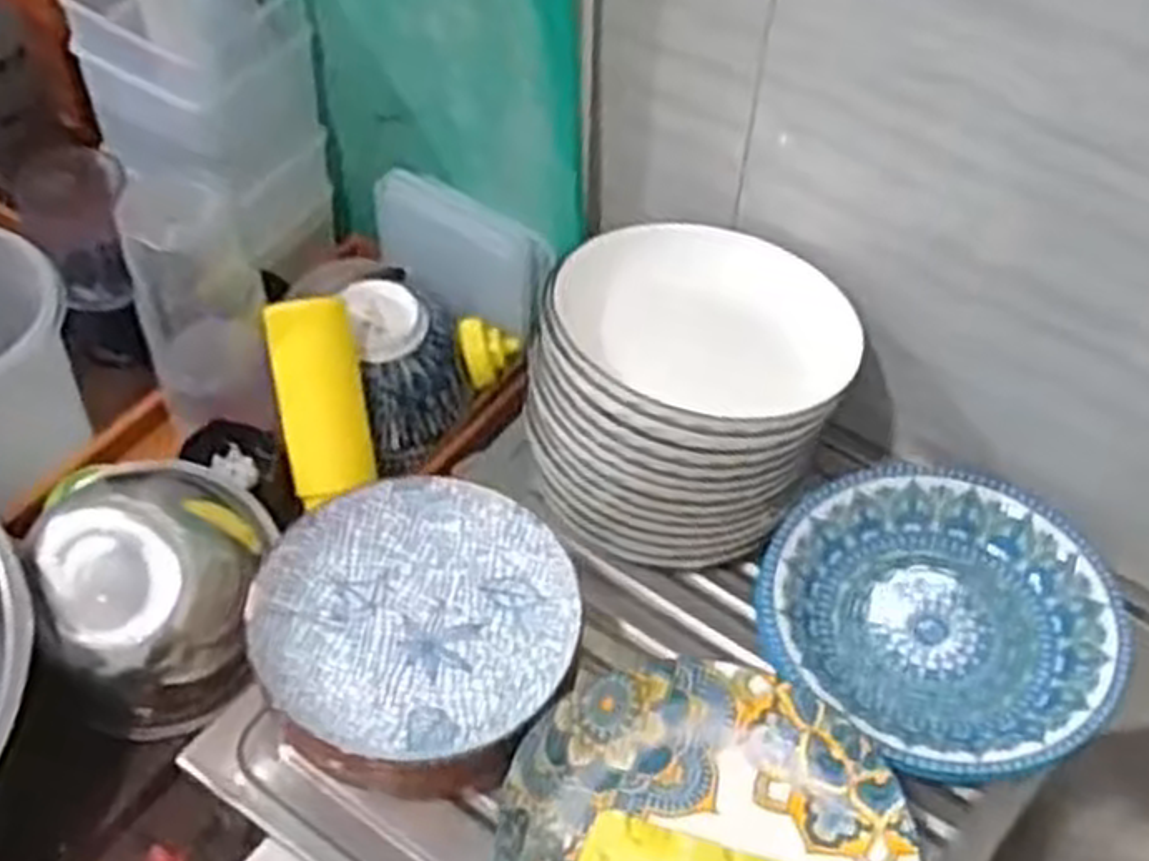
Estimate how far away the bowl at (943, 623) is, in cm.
82.1
